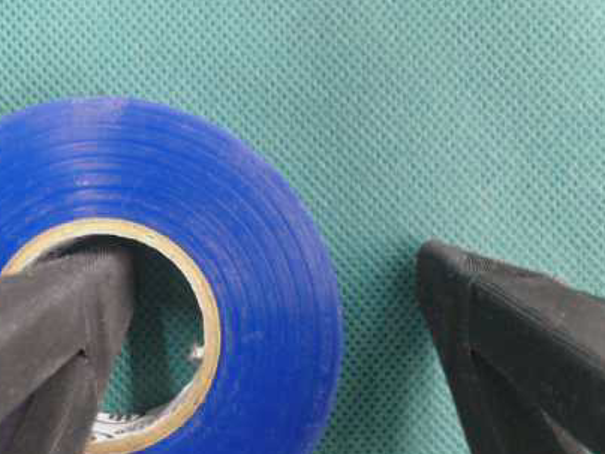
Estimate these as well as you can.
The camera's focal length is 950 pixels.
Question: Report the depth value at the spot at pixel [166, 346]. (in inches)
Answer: Looks like 6.5 in.

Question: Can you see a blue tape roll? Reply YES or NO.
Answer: YES

